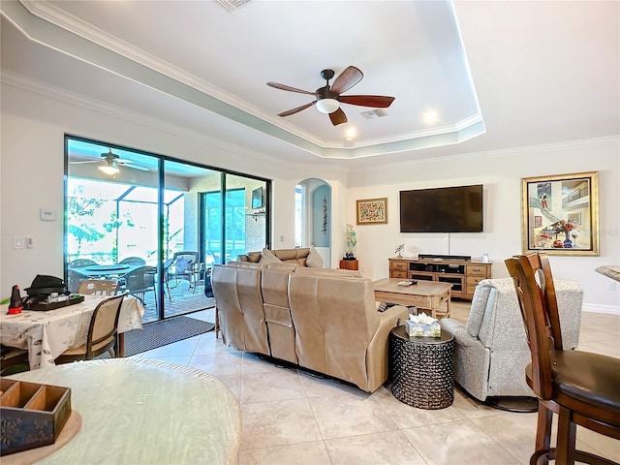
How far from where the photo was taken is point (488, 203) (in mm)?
5684

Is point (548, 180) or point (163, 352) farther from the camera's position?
point (548, 180)

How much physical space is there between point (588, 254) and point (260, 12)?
18.5ft

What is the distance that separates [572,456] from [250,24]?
11.1 ft

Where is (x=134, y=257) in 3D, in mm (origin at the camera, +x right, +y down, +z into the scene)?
(-2444, 343, 4371)

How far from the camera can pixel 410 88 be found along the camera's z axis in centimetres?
383

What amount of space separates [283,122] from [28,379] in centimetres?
456

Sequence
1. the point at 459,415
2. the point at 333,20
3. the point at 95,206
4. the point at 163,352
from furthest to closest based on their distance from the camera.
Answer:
1. the point at 95,206
2. the point at 163,352
3. the point at 333,20
4. the point at 459,415

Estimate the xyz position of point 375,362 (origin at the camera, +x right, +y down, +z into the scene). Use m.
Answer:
(0.48, 0.96, 2.31)

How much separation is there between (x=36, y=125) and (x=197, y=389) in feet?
11.6

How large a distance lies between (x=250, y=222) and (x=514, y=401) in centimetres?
494

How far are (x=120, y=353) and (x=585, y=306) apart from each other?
6.33m

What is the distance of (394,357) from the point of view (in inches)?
92.3

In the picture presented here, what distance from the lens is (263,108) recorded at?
443 centimetres

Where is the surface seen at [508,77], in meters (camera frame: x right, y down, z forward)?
(1.87, -1.46, 2.97)

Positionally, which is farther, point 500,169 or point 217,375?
point 500,169

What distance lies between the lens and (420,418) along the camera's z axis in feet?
6.84

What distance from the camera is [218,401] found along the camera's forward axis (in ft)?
3.04

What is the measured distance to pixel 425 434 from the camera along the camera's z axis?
6.31 feet

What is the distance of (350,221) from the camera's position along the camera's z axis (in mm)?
7230

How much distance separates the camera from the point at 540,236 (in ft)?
17.1

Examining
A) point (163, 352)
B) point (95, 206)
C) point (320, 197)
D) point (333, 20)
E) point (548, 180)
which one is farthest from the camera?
point (320, 197)

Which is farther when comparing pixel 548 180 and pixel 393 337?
pixel 548 180
